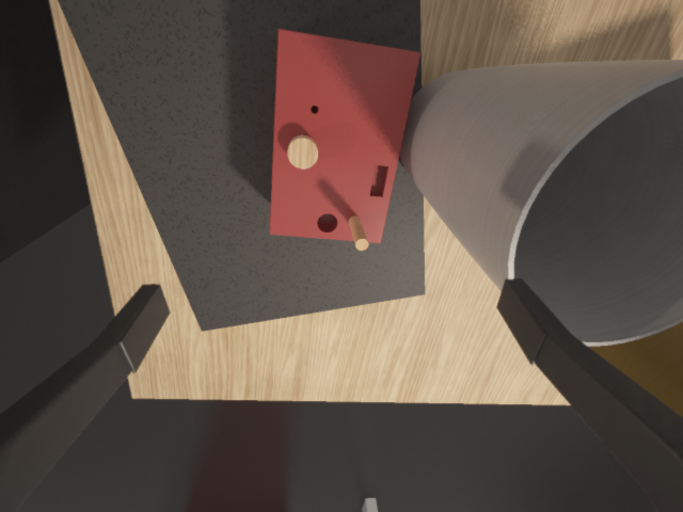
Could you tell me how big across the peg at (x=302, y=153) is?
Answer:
2 centimeters.
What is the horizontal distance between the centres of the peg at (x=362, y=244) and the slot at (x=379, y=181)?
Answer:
3 centimeters.
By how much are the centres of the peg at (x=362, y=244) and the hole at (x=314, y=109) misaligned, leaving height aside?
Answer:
8 centimeters.
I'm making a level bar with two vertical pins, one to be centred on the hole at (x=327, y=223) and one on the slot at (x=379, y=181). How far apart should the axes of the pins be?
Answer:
5 centimeters.
